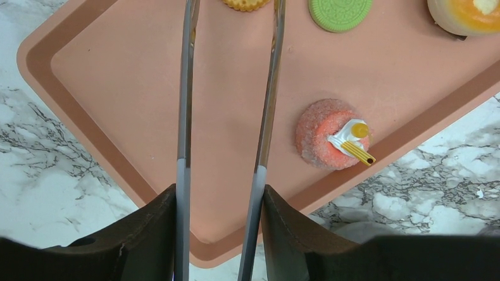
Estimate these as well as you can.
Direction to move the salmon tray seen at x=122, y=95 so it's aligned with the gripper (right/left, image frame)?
Right
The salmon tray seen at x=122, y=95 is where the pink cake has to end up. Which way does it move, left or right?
Left
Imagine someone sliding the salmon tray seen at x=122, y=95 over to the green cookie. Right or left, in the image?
Right
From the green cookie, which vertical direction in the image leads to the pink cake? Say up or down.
Down
